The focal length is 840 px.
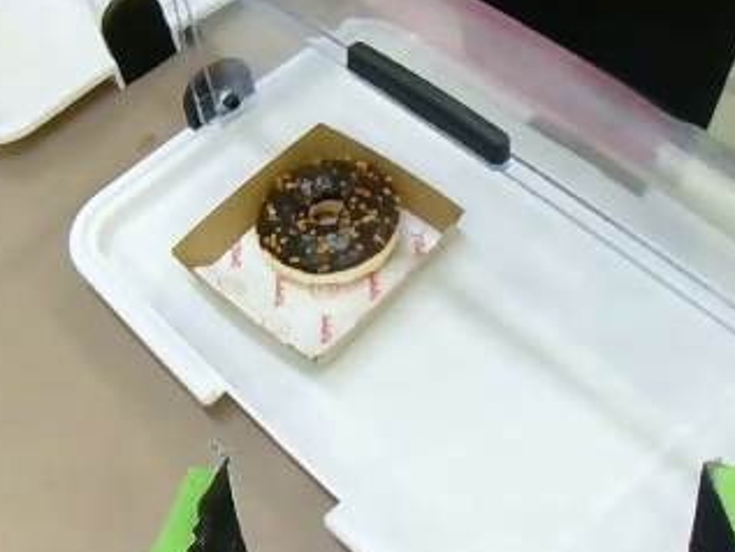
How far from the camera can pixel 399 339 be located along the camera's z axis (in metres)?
0.515

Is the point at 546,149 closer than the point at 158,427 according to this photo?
Yes

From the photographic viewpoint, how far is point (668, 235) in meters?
0.328

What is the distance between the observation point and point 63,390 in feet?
1.704

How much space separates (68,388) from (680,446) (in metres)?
0.381

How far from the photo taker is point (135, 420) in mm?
505

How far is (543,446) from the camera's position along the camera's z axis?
467 millimetres

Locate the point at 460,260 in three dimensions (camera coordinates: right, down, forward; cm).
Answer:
(6.0, -1.0, 54.2)

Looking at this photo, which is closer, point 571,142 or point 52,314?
point 571,142

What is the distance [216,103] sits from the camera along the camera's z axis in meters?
0.573

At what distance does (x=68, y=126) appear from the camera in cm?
64.8

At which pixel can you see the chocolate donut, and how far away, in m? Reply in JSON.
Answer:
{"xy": [325, 214], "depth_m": 0.540}

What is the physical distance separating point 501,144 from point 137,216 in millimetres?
315

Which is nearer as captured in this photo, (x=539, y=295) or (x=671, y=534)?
(x=671, y=534)

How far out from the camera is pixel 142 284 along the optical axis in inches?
21.31

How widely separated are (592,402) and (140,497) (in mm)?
274

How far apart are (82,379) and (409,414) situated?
213 mm

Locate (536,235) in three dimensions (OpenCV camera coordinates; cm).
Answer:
(11.2, -2.7, 55.0)
